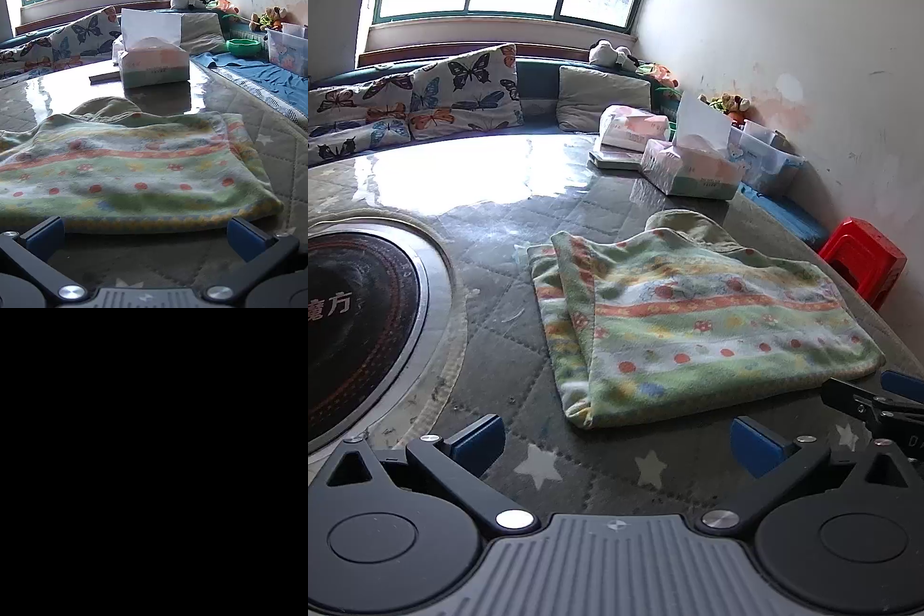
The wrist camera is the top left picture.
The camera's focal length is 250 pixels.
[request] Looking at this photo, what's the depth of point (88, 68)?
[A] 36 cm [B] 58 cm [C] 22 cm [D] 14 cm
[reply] [B]
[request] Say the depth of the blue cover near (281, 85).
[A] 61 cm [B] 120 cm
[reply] [B]
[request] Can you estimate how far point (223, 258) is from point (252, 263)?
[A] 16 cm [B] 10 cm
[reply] [B]
